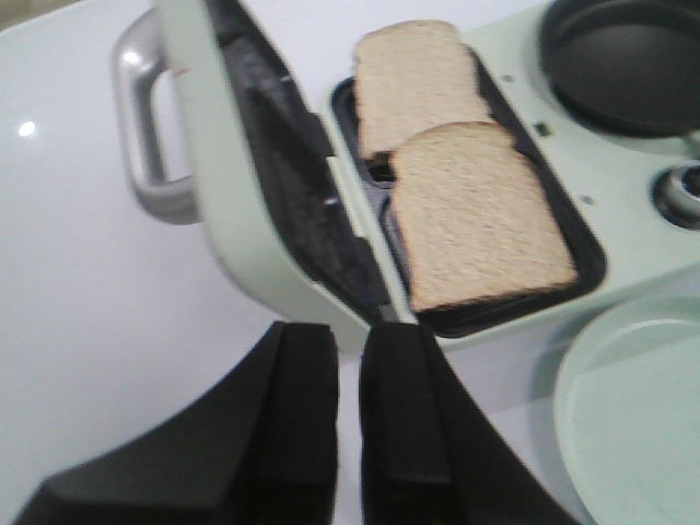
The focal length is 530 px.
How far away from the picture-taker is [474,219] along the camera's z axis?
1.255 ft

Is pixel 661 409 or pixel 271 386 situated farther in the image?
pixel 661 409

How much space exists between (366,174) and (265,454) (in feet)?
1.22

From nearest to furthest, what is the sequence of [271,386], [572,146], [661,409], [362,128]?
[271,386]
[661,409]
[572,146]
[362,128]

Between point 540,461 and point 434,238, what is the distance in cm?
16.7

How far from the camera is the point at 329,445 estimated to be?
0.08 metres

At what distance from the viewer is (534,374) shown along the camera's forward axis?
1.297 ft

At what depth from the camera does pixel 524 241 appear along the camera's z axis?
1.206ft

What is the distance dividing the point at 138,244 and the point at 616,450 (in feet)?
1.42

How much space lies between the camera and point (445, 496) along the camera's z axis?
2.72 inches

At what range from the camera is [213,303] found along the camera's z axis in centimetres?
47.4

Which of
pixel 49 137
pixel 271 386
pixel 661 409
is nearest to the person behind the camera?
pixel 271 386

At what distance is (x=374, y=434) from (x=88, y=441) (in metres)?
0.43

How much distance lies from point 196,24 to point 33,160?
0.43m

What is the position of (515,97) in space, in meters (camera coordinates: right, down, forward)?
(0.135, -0.115, 0.440)

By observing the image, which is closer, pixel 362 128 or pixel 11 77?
pixel 362 128

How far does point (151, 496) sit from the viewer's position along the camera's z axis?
59 millimetres

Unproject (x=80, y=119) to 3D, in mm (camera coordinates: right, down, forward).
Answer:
(-307, -134, 613)

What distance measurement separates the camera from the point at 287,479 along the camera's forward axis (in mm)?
71

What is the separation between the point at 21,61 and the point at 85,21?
0.311 ft

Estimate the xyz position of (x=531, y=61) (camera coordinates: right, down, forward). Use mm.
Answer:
(151, -148, 452)

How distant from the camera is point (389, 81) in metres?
0.45
